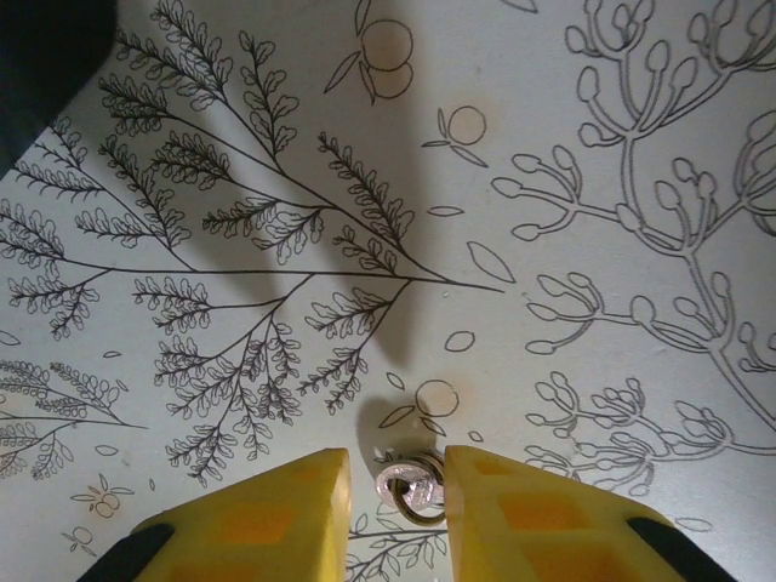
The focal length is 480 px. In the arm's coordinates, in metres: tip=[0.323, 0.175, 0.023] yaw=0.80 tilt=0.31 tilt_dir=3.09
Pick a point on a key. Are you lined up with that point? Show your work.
Key: pixel (410, 491)
Where the gripper would land: (407, 441)
Gap right in the image ≈ 0.001 m
Gap up in the image ≈ -0.012 m
Image right, in the arm's axes = (cos(yaw), sin(yaw)) = (cos(0.80), sin(0.80)) = (0.697, 0.717)
Image up, in the arm's axes = (-sin(yaw), cos(yaw)) = (-0.717, 0.697)
Move = gap right × image right + gap up × image up = 0.001 × (0.697, 0.717) + (-0.012) × (-0.717, 0.697) = (0.009, -0.008) m
New position = tip + move = (0.323, 0.175) + (0.009, -0.008) = (0.332, 0.167) m
Distance to move = √(0.009² + (-0.008)²) = 0.012 m
Lined up (within 0.02 m)? 0.012 < 0.02, so yes
